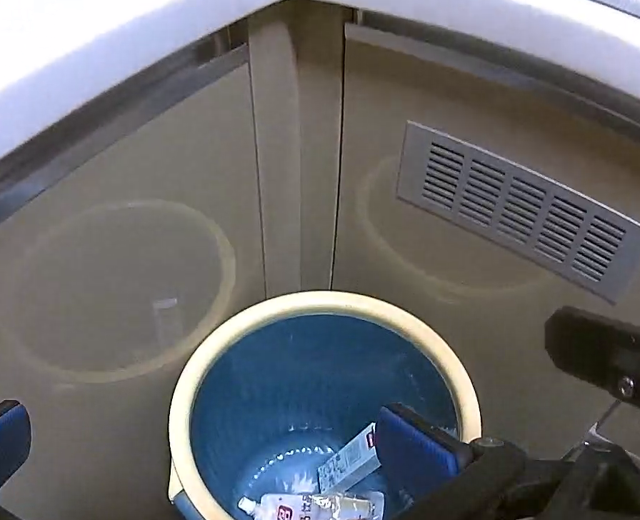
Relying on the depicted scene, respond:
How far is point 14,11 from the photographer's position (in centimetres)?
30.4

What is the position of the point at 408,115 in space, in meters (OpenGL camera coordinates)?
(0.079, 0.121, -0.439)

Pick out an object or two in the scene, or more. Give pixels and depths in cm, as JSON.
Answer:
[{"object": "beige cabinet doors", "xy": [106, 259], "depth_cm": 34.7}, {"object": "crumpled pouch", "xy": [316, 514], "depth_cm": 59.4}, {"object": "small white packet", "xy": [345, 459], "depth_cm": 61.9}, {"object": "white countertop", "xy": [77, 38], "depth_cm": 25.1}, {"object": "bin", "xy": [213, 373], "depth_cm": 51.4}]

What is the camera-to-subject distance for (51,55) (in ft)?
0.78

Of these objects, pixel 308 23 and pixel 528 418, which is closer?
pixel 308 23

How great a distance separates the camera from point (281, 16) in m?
0.41

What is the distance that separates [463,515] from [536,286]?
1.418 feet

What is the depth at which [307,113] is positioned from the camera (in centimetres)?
49.7

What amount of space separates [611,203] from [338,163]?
262 mm

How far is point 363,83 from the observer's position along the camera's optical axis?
44.3 centimetres

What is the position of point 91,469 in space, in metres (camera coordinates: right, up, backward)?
(-0.203, -0.194, -0.427)

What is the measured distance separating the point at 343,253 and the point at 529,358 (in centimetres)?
23.6

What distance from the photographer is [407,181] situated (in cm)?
48.5

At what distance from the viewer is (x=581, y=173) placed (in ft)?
1.24

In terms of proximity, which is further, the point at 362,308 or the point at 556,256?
the point at 362,308

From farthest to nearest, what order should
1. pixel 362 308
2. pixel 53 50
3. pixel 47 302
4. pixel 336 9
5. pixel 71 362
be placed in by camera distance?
pixel 362 308 → pixel 336 9 → pixel 71 362 → pixel 47 302 → pixel 53 50

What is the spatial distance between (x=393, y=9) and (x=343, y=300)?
30.2 centimetres

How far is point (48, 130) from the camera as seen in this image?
0.26 m
